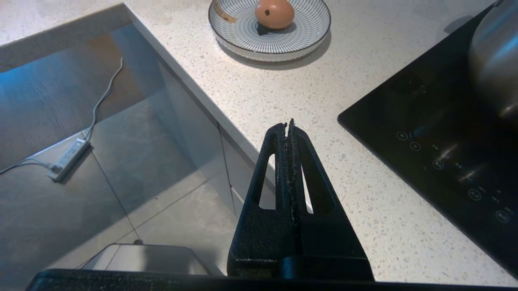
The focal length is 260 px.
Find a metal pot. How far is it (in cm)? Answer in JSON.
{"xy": [493, 60], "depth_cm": 32.0}
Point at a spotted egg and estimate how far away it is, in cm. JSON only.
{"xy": [274, 13], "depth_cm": 36.5}
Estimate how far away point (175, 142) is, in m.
1.259
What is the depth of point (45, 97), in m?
1.365
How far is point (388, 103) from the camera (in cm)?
33.7
